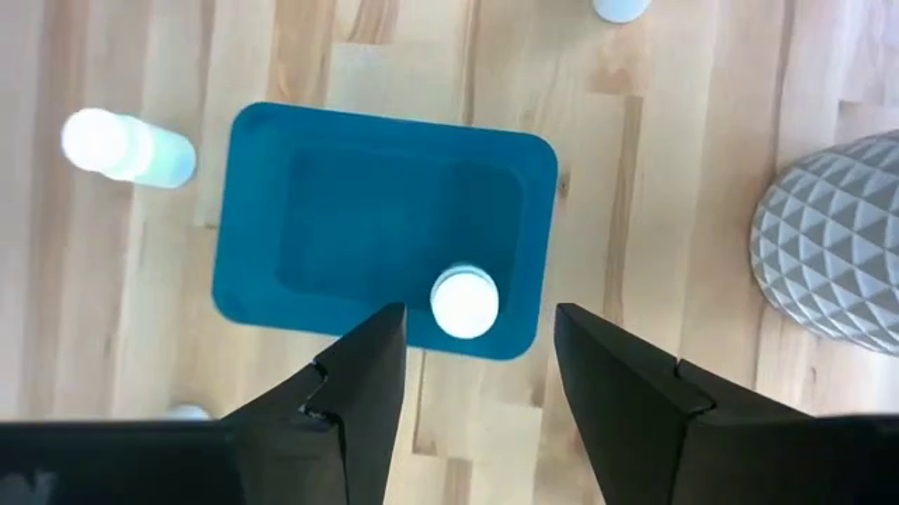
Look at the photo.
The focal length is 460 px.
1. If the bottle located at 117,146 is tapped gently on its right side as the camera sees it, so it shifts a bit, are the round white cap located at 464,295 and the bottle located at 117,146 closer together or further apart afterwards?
Further apart
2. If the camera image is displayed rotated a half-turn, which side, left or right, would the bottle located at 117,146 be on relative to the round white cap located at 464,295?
Right
